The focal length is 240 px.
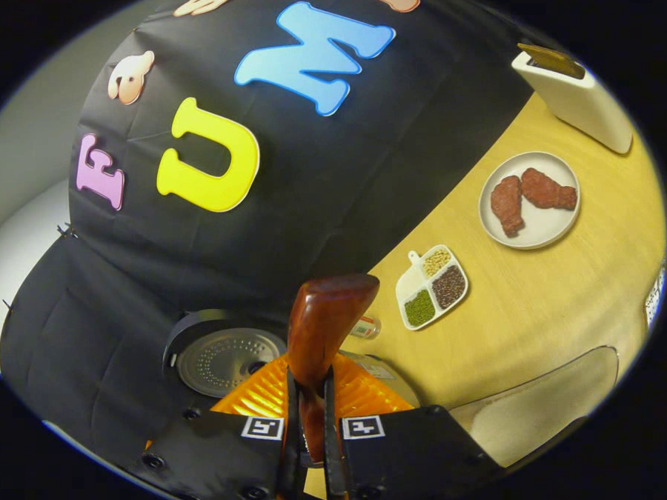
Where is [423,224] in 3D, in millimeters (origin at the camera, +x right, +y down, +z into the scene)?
(241, -77, 597)

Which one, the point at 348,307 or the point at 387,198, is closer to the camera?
the point at 348,307

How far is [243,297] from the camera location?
2.721ft

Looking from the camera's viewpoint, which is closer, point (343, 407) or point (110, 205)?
point (343, 407)

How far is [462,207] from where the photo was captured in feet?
1.587

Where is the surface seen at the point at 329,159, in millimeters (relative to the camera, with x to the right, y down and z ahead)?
(-6, -259, 560)

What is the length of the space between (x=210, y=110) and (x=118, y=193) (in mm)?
553

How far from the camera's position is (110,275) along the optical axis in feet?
2.446

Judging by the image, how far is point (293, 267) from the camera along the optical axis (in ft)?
2.475

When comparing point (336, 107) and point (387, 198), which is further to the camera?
point (387, 198)

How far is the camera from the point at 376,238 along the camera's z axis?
0.686 meters

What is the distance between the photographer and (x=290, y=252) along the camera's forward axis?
0.723 meters

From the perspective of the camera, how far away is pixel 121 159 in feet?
1.740

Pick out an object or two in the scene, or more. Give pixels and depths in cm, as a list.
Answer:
- open rice cooker (223, 360): 32.5 cm
- wooden spoon (319, 335): 8.4 cm

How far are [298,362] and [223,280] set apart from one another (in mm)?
798

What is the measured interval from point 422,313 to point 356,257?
330 mm

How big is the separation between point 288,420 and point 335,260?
2.205 ft

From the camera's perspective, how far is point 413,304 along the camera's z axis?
47.6 cm
